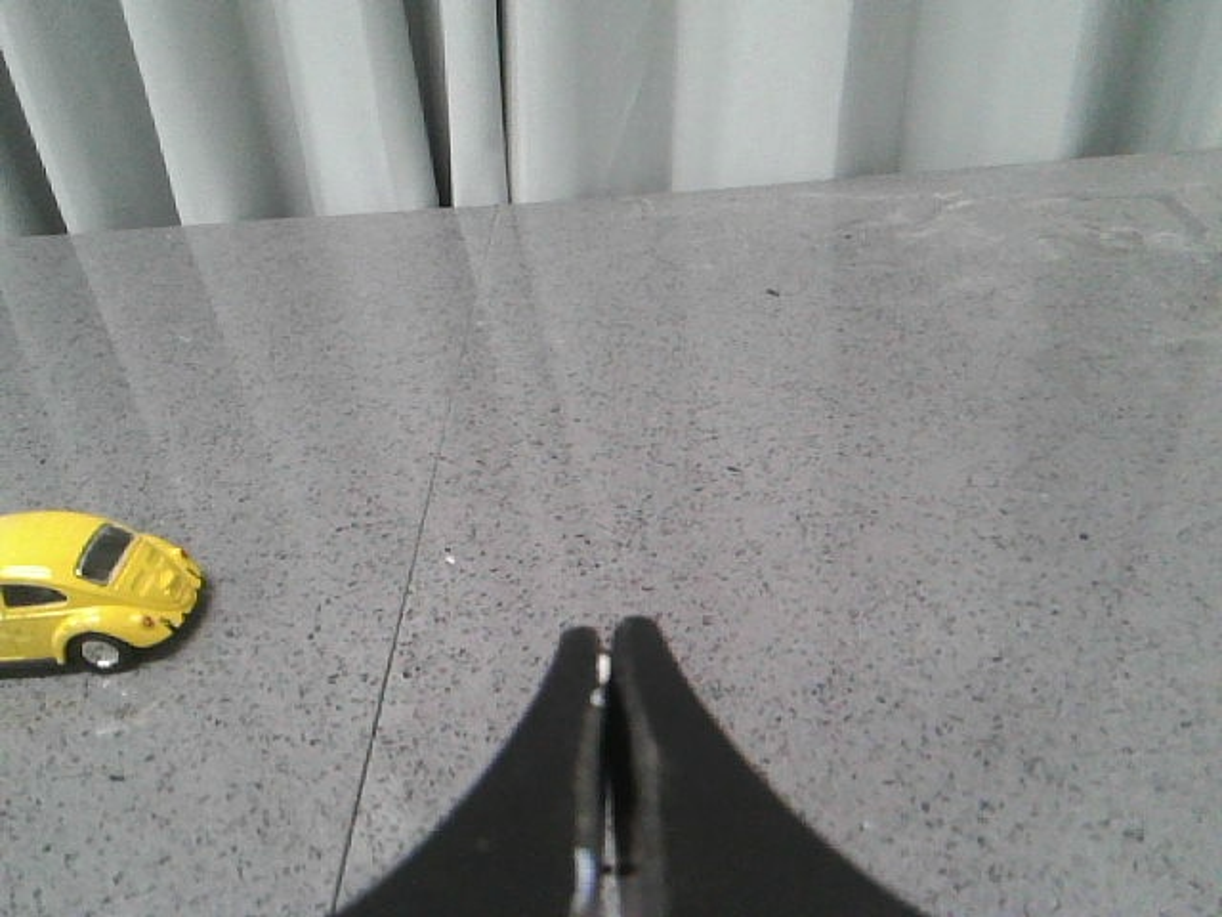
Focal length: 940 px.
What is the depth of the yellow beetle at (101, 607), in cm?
30.3
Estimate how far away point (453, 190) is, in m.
0.693
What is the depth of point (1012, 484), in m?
0.358
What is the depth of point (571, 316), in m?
0.517
